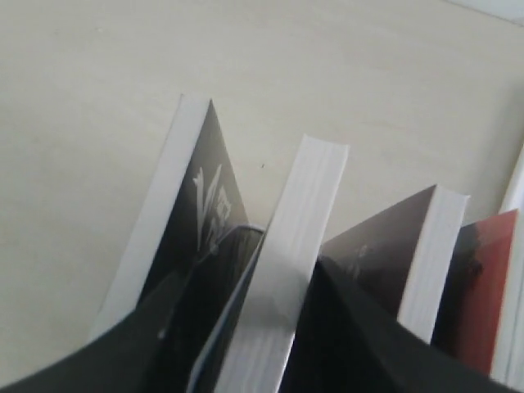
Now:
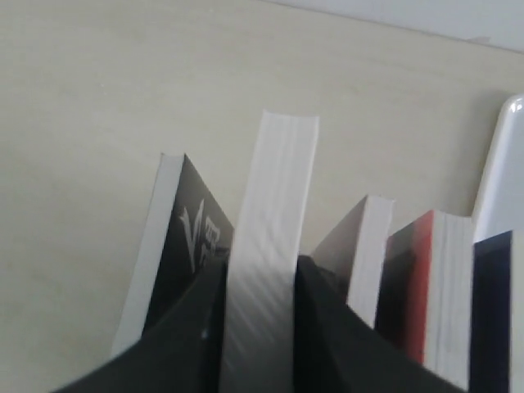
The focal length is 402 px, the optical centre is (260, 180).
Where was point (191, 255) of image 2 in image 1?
[199, 228]
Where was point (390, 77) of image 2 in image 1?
[425, 57]
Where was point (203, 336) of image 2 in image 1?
on the gripper
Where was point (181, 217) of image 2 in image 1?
[195, 179]
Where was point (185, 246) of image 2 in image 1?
[194, 216]
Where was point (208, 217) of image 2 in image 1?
[222, 187]
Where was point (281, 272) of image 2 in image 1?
moved
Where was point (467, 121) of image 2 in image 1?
[503, 116]
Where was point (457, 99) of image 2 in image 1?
[494, 91]
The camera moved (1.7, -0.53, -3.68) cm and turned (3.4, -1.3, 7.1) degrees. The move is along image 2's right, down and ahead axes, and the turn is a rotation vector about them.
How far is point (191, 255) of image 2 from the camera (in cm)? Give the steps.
Same point in image 1: (199, 228)
Lens distortion: small
Corrected for the turn = (199, 228) rotated by (-3.4, 1.3, -7.1) degrees = (216, 259)
Disparity in x = 216 - 191 = 25 px
Pixels from centre = 216 - 260 = -44 px
Depth = (focal length * move right - pixels from centre * move ahead) / disparity = (402 * 1.7 - (-44) * (-3.68)) / 25 = (683.4 - 161.92) / 25 = 521.48 / 25 = 20.9 cm
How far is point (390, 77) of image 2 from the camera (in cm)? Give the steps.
Same point in image 1: (425, 57)
Lens distortion: small
Corrected for the turn = (425, 57) rotated by (-3.4, 1.3, -7.1) degrees = (418, 62)
Disparity in x = 418 - 390 = 28 px
Pixels from centre = 418 - 260 = 158 px
Depth = (focal length * move right - pixels from centre * move ahead) / disparity = (402 * 1.7 - 158 * (-3.68)) / 28 = (683.4 - (-581.44)) / 28 = 1264.84 / 28 = 45.2 cm
